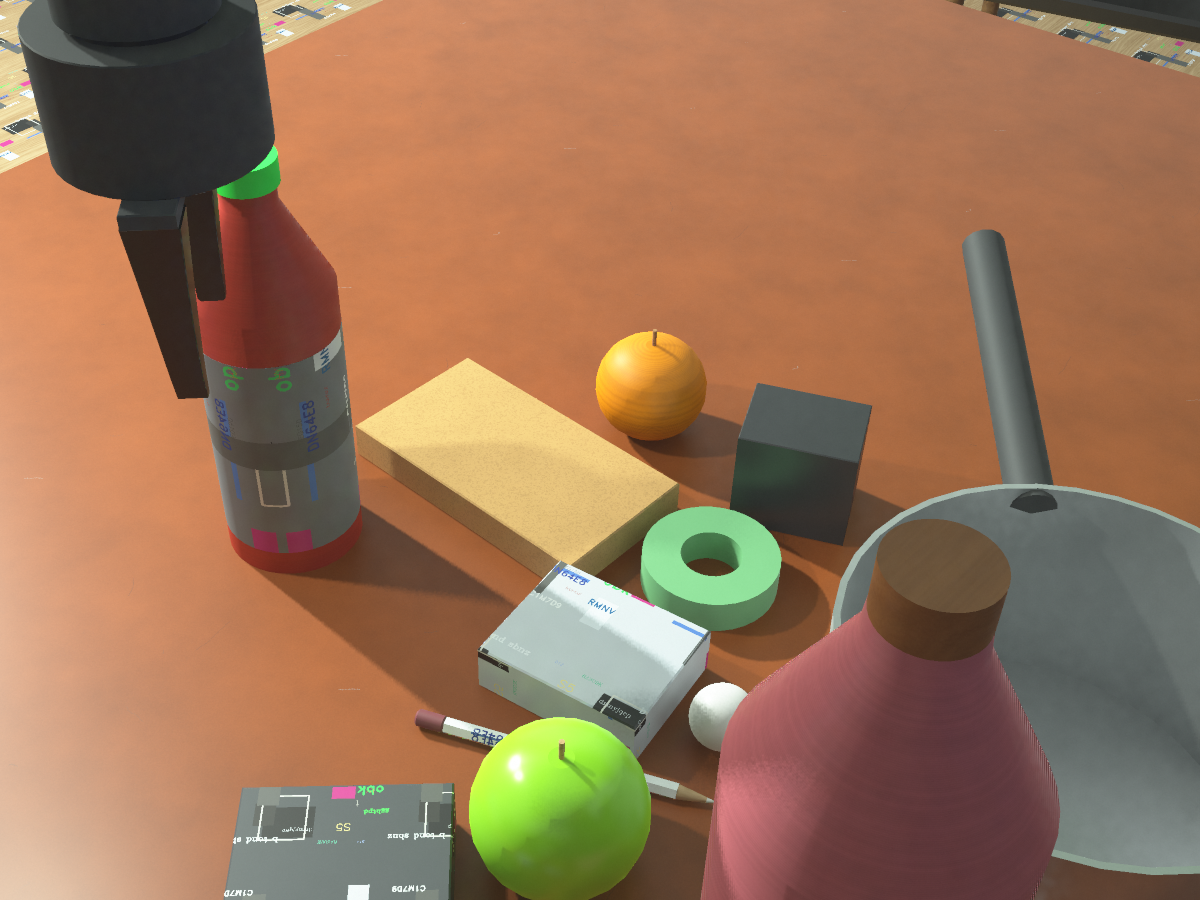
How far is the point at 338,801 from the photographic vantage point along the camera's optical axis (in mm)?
609

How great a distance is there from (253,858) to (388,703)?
0.12 meters

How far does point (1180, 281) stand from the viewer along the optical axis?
98.4 centimetres

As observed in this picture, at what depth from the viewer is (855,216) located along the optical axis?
1035 millimetres

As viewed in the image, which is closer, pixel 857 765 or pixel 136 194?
pixel 857 765

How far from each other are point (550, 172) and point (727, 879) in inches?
29.92

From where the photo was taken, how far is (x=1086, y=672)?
702 millimetres

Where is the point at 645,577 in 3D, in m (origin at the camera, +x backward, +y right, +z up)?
(-0.739, 0.023, -0.065)

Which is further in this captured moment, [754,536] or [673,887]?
[754,536]

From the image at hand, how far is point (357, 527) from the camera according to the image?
76.6 cm

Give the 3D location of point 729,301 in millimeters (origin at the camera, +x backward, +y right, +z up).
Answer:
(-949, 85, 97)

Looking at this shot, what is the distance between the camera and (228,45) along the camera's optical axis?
457mm

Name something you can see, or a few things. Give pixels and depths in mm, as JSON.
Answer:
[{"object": "block", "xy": [799, 462], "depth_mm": 750}]

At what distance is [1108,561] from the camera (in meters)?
0.66

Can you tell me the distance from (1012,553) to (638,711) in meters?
0.19

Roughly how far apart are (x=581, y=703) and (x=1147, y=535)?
0.26 metres

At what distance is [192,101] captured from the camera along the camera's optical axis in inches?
17.98

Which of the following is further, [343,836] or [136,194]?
[343,836]
